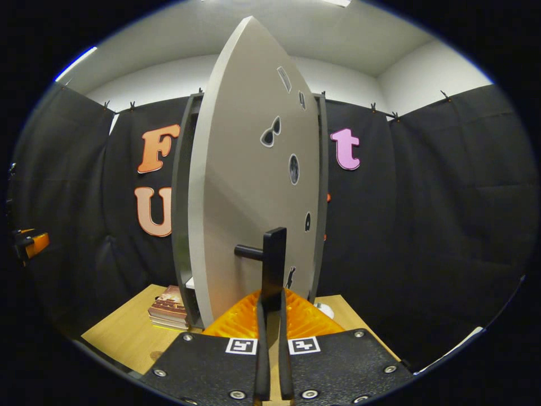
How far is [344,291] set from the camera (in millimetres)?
923

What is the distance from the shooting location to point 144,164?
2.500ft

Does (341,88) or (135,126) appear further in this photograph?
(341,88)

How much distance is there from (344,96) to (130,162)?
1.564m

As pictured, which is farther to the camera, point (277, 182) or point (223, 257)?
point (277, 182)

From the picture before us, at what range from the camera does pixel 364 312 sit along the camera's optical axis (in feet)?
2.944

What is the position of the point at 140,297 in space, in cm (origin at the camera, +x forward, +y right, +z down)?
(63.1, -68.0, 55.0)

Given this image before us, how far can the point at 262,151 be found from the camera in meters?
0.174

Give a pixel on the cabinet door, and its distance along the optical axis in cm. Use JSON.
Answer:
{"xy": [251, 186], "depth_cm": 15.9}

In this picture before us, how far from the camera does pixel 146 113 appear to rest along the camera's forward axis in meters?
0.761

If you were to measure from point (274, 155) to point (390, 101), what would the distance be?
195.7cm

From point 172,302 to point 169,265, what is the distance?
1.009ft

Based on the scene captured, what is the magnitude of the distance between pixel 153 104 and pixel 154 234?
86.6 centimetres

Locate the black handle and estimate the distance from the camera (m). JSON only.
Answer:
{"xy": [273, 262], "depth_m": 0.129}

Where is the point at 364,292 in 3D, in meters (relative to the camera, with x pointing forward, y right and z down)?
(0.907, 0.605, 0.647)

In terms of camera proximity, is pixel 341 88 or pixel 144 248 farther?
pixel 341 88

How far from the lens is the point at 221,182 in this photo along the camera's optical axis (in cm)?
12.2

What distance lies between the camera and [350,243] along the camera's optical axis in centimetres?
93.2

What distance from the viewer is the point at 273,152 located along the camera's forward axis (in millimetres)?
194
